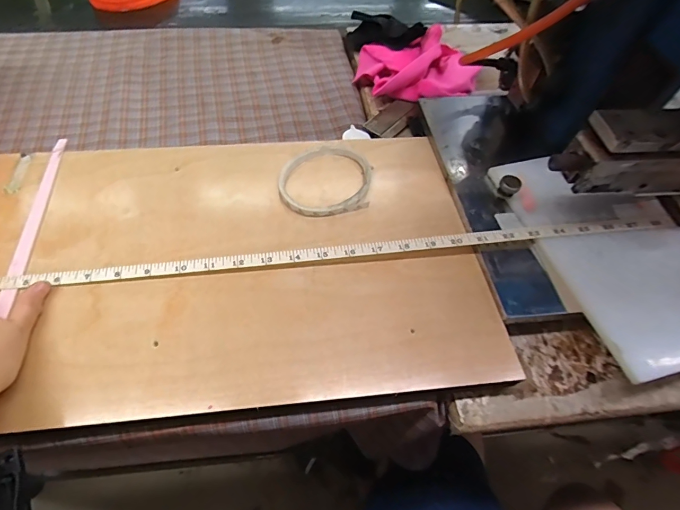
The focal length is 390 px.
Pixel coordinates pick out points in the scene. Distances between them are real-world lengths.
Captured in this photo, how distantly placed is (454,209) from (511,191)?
0.054 metres

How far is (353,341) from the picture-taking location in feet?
1.069

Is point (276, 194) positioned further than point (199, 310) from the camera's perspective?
Yes

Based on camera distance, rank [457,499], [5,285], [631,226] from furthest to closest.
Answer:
[457,499] → [631,226] → [5,285]

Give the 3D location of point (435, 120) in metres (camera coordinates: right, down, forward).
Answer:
(0.111, -0.159, 0.475)

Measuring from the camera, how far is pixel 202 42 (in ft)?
1.943

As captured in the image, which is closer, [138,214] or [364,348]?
[364,348]

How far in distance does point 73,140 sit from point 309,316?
0.368m

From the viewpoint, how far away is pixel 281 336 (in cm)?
32.0

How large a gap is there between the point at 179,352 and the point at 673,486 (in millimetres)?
1260

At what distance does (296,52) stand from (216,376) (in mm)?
501

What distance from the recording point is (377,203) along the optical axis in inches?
16.20

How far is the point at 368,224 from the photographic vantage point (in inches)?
15.63

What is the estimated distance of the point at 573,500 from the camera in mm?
678

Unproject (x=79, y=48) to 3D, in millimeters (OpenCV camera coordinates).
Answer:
(-391, -309, 560)

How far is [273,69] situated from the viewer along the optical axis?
56.9 centimetres

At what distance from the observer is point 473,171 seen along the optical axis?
0.440 metres

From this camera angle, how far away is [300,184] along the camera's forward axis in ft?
1.347

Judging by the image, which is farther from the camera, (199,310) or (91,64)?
(91,64)

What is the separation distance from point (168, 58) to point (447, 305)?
52.7 centimetres

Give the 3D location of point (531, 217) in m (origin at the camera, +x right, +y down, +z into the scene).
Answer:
(0.186, -0.037, 0.401)

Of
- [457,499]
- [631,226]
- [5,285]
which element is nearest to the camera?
[5,285]

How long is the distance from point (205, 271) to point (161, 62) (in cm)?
39.5
